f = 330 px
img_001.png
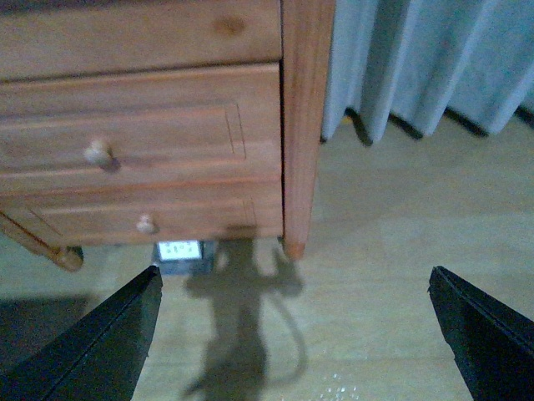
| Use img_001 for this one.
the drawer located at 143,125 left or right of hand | left |
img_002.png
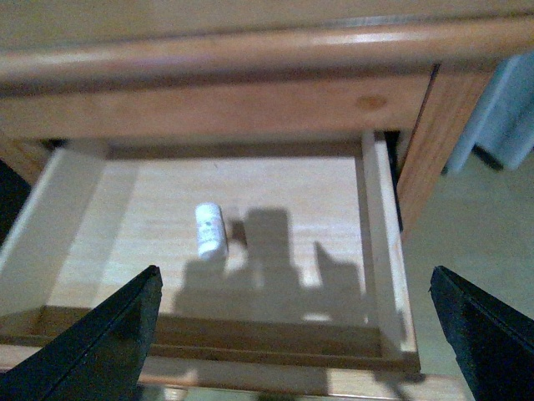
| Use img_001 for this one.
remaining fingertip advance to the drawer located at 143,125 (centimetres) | 23.0 |
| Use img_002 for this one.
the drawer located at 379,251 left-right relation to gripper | right |
